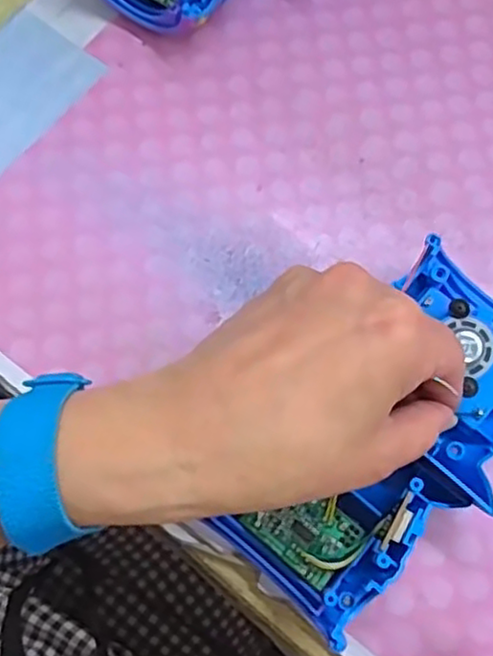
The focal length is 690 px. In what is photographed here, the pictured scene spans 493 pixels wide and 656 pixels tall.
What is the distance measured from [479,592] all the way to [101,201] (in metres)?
0.25

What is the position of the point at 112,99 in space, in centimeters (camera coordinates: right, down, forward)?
(-7.1, -12.1, 36.8)

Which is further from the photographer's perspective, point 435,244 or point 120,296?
point 120,296

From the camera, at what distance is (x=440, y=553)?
0.971ft

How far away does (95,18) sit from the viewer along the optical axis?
15.09 inches

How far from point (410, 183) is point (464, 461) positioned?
145 millimetres

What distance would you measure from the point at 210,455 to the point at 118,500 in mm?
30

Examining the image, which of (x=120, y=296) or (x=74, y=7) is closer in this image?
(x=120, y=296)

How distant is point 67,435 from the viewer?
21.2cm

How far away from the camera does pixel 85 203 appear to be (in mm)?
349

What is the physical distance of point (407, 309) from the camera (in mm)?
216

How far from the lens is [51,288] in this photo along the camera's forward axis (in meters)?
0.34

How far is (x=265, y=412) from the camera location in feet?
0.67

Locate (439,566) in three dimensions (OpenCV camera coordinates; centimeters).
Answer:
(8.4, 10.4, 29.4)

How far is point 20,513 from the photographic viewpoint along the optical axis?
20.4 cm

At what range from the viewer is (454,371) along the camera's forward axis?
0.24 metres

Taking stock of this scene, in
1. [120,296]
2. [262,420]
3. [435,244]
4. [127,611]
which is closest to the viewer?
[262,420]

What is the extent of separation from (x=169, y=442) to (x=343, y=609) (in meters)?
0.11

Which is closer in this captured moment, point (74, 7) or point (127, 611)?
point (74, 7)

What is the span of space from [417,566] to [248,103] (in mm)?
245

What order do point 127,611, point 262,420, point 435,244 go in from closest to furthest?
point 262,420
point 435,244
point 127,611

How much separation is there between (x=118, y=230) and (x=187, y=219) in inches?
1.36

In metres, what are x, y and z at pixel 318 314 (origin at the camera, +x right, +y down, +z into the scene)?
(0.023, -0.004, 0.218)
